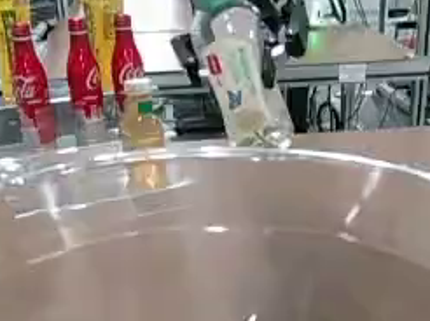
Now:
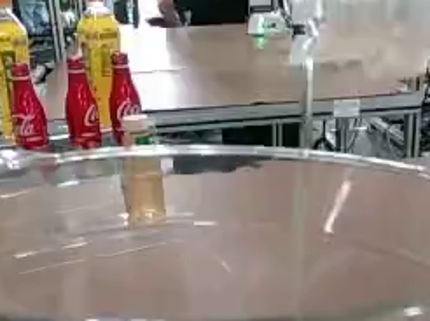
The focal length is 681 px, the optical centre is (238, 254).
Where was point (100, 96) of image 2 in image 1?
[102, 59]
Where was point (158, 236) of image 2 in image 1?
[158, 228]
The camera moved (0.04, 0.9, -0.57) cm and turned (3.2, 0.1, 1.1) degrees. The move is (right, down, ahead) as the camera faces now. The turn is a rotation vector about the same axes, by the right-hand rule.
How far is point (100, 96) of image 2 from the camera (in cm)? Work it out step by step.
Same point in image 1: (102, 59)
Lens distortion: small
Without the rotation = (102, 59) rotated by (-3.2, -0.1, -1.1) degrees = (99, 102)
Parallax in y = 102 - 96 = 6 px, too small to triangulate
Depth ≈ 111.1 cm
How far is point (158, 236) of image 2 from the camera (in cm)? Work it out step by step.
Same point in image 1: (158, 228)
Lens distortion: small
Without the rotation = (158, 228) rotated by (-3.2, -0.1, -1.1) degrees = (157, 268)
Parallax in y = 268 - 236 = 32 px
Pixels from centre = 268 - 254 = 14 px
Depth = (focal length × move down - pixels from centre × move ahead) / parallax = (681 × 0.9 - 14 × (-0.57)) / 32 = (612.9 - (-7.98)) / 32 = 620.88 / 32 = 19.4 cm
